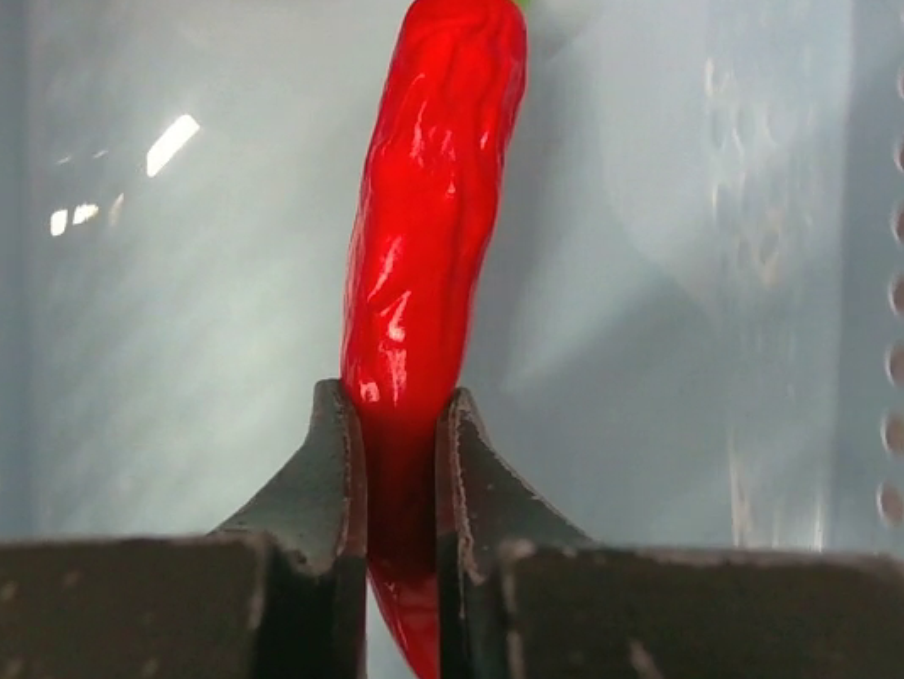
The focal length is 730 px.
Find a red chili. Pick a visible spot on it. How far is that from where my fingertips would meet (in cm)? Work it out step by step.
Where the fingertips would meet: at (408, 400), depth: about 15.0 cm
Red chili: at (452, 95), depth: about 12.4 cm
Ahead = object depth - fingertip depth = 12.4 - 15.0 = -2.6 cm
Right of the fingertips: about 0.8 cm
Down from the fingertips: about -5.4 cm
Distance = sqrt(ahead^2 + right^2 + down^2) = sqrt((-2.6)^2 + 0.8^2 + (-5.4)^2) = 6.0 cm
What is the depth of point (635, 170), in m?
0.171
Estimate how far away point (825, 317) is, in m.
0.173
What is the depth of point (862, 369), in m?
0.165
